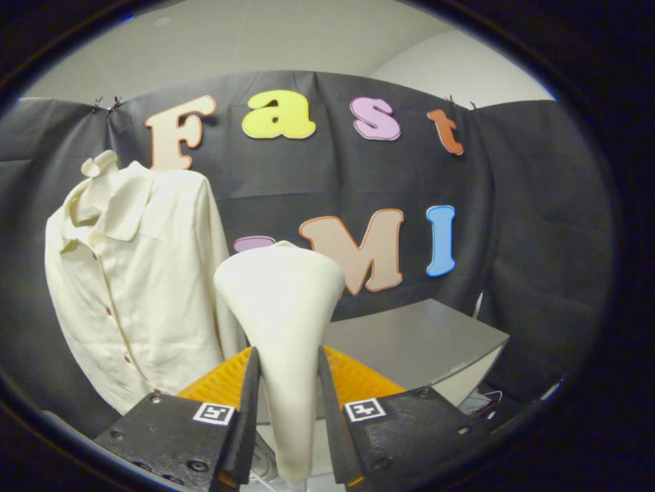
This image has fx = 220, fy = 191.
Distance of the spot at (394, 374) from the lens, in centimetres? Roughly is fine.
32cm
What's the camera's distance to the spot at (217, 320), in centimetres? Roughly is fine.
28cm
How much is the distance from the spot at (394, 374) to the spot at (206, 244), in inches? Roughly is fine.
16in
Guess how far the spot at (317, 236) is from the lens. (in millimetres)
651mm
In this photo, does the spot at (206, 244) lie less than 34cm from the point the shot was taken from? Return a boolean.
true
